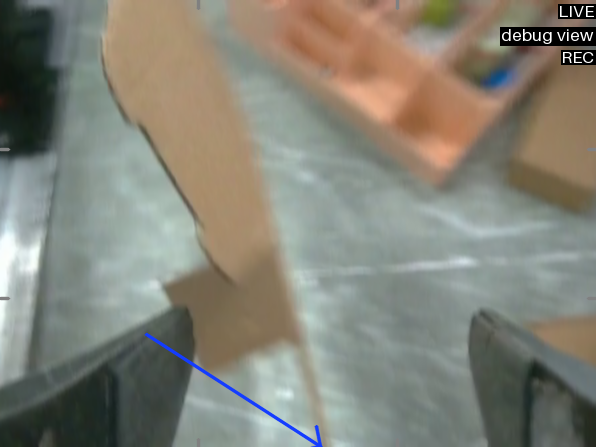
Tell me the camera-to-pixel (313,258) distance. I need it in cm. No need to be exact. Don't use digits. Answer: Fifty-four centimetres
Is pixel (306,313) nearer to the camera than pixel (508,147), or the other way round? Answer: Pixel (306,313)
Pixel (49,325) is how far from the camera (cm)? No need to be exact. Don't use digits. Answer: Fifty-one centimetres
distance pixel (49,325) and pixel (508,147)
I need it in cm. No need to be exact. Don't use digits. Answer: Fifty-three centimetres
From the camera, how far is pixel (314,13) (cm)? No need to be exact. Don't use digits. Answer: Sixty-one centimetres
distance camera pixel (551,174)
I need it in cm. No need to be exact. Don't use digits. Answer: Fifty-three centimetres
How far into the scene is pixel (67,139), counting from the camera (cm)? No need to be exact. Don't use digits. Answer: Sixty centimetres
